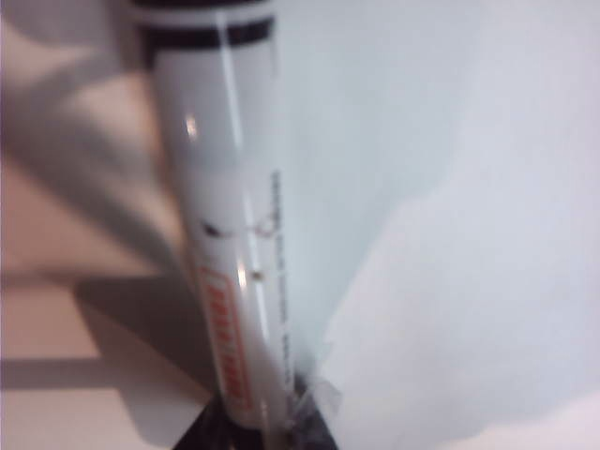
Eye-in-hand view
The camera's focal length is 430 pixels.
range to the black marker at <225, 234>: 3 inches
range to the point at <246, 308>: 3 inches
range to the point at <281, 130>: 3 inches
